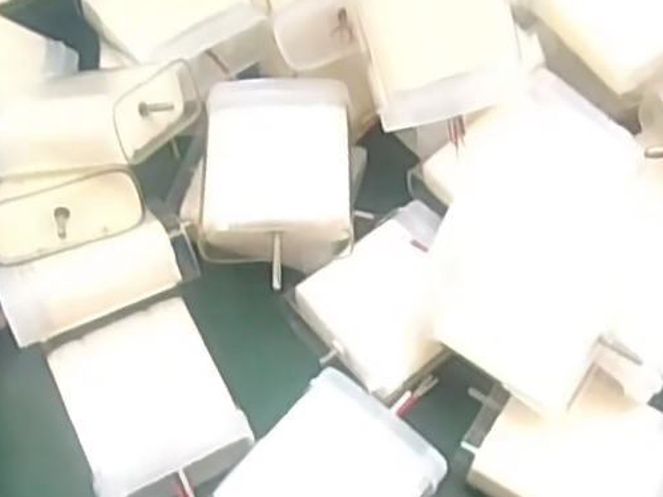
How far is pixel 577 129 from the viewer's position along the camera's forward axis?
27.1 cm

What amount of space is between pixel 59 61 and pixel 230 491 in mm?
148

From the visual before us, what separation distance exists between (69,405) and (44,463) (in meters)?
0.021

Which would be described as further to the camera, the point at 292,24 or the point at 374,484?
the point at 292,24

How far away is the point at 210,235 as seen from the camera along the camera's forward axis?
26.8cm

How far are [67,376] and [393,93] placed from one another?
0.116 meters

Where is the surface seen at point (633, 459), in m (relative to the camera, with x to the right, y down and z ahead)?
(0.077, 0.053, 0.247)

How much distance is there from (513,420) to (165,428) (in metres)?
0.091

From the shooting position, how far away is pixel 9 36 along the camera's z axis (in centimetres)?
29.8

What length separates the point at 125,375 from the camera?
0.258m

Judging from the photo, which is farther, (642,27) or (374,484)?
(642,27)

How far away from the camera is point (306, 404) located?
0.830 ft

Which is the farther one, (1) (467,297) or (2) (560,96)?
(2) (560,96)

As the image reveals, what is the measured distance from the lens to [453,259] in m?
0.251

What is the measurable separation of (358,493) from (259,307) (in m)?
0.063

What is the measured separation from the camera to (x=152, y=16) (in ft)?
0.984

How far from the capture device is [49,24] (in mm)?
313

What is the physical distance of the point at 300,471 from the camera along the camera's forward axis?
24.6 cm

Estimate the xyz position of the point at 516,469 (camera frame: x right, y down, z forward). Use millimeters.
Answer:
(47, 56, 246)

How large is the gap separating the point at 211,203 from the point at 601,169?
107 mm

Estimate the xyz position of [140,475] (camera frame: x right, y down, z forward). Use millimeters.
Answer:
(-49, 58, 247)
